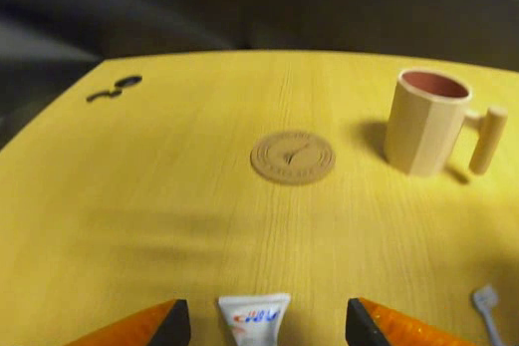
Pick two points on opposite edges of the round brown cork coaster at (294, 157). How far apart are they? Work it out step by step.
Real size ≈ 9.7 cm
Edge pixels: (249, 158), (335, 158)
Size in pixels = 335 − 249 = 86 px
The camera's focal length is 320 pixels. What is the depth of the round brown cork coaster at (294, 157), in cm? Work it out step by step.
Distance = focal length × real size / size in pixels = 320 × 9.7 / 86 = 36.1 cm
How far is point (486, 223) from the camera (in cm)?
26.6
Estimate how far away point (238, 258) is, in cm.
25.5
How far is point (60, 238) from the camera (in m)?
0.27
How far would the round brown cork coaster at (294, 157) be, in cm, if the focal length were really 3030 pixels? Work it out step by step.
Distance = focal length × real size / size in pixels = 3030 × 9.7 / 86 = 341.8 cm
